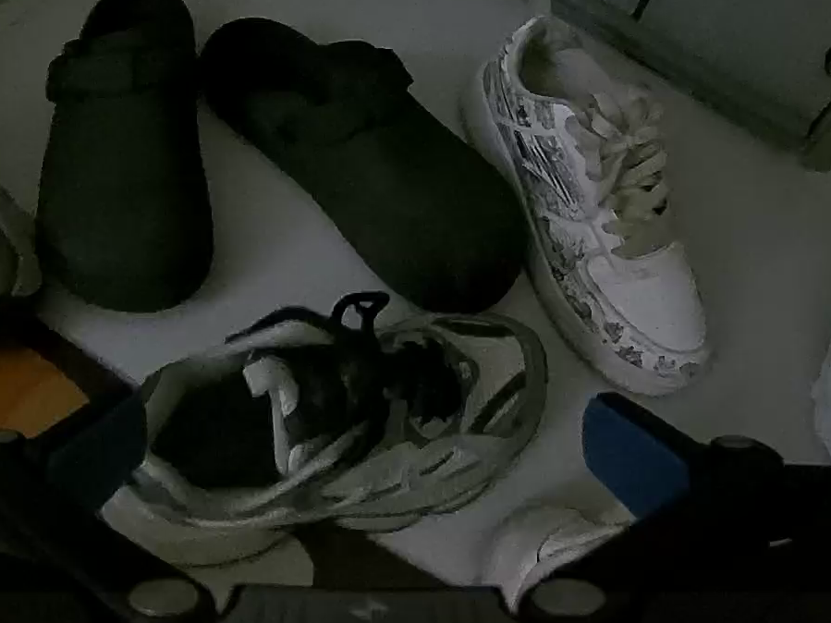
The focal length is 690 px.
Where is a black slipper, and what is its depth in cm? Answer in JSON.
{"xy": [436, 224], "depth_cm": 43.1}
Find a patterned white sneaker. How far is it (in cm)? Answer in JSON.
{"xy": [575, 140], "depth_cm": 42.9}
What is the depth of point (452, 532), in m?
0.393
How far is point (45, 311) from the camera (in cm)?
41.8
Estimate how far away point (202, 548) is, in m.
0.331
